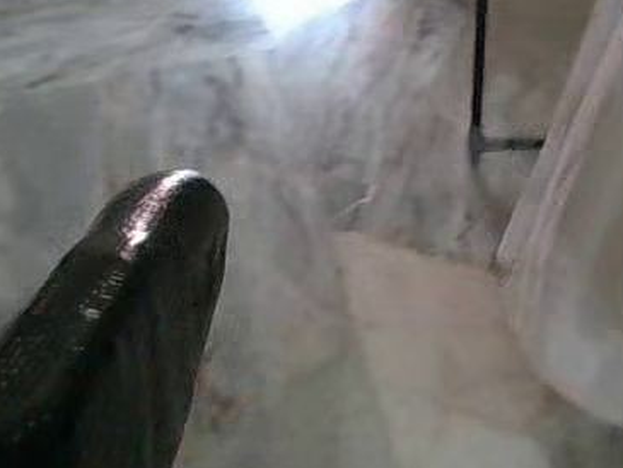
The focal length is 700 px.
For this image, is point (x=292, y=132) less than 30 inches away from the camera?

nope

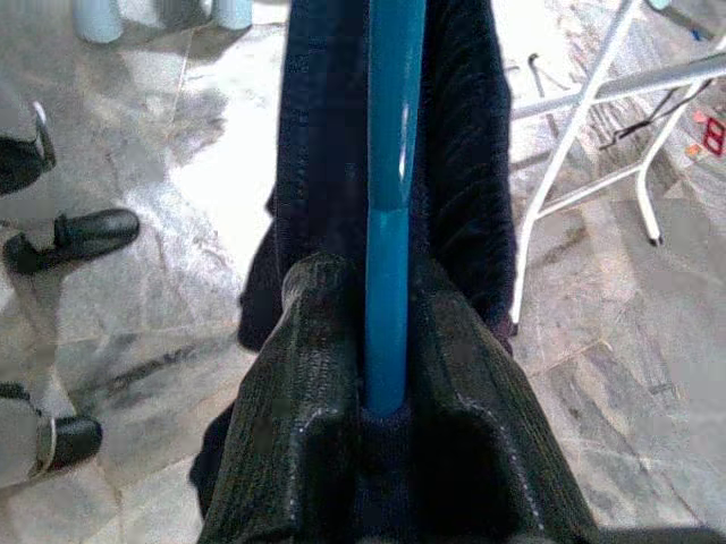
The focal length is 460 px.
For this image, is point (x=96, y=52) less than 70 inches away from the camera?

yep

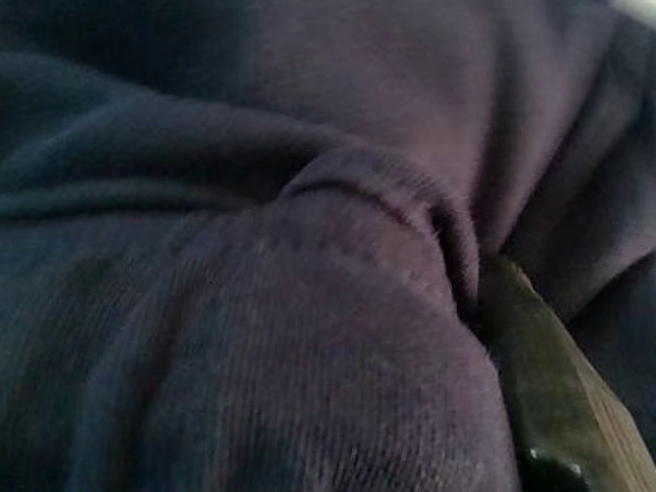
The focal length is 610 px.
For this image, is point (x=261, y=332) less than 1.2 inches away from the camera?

nope

